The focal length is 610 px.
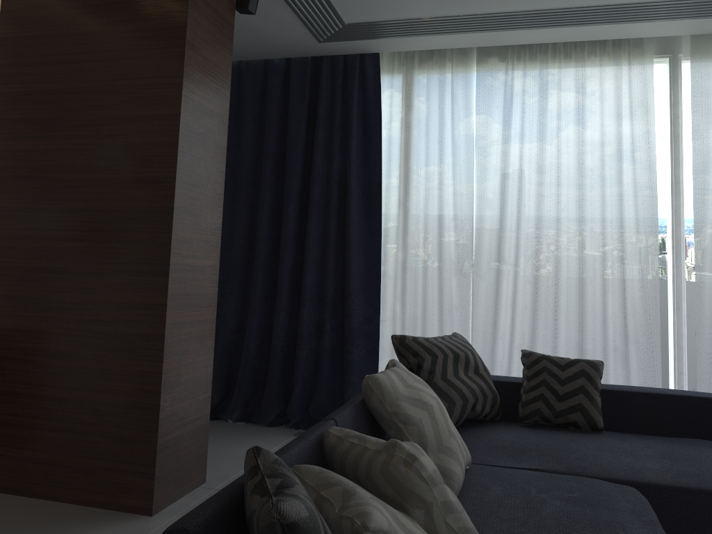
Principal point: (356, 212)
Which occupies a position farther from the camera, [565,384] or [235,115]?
[235,115]

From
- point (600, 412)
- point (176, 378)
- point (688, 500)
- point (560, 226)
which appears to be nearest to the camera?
point (688, 500)

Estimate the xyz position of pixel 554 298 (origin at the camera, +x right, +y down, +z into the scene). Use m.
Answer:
(1.24, 0.54, 3.83)

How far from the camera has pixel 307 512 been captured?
0.90 metres

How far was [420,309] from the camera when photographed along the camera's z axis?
4.06 meters

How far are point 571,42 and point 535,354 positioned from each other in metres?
2.07

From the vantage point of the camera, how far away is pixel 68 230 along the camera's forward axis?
2.79 meters

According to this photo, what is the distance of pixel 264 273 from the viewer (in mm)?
4260

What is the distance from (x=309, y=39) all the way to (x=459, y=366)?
229 centimetres

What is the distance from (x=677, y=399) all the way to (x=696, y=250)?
3.30 ft

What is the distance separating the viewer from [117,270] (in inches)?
107

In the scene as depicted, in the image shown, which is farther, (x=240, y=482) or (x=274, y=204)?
(x=274, y=204)

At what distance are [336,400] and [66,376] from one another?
1.89 meters

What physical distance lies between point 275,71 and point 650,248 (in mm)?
2748

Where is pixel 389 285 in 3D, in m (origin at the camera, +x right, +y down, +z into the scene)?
(0.23, 0.49, 4.13)

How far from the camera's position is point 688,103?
393cm

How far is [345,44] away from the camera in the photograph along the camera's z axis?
4079mm

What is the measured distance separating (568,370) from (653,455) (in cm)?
62

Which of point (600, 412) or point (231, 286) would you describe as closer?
point (600, 412)

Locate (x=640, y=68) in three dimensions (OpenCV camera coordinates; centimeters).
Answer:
(179, -90, 387)

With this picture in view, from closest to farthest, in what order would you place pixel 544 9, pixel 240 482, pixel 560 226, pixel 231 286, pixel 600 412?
pixel 240 482 < pixel 600 412 < pixel 544 9 < pixel 560 226 < pixel 231 286

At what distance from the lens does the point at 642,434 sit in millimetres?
2963

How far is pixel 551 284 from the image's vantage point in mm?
3866
